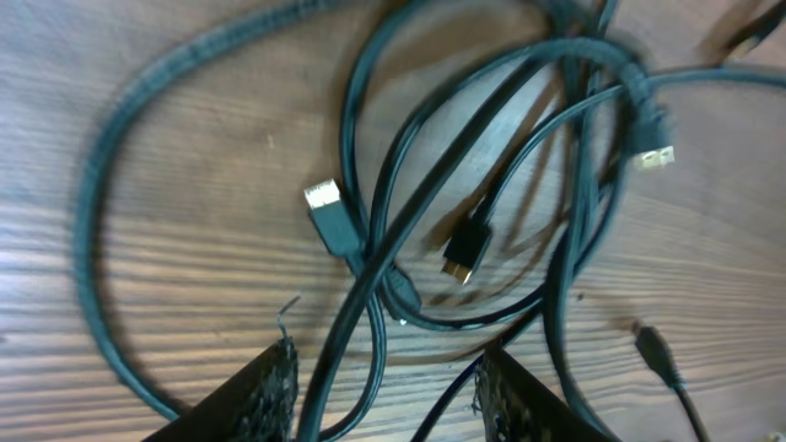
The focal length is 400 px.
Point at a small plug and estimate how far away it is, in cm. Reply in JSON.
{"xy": [470, 238], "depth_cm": 16.8}
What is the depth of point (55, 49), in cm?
9.8
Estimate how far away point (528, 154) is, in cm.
17.3
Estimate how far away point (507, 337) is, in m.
0.22
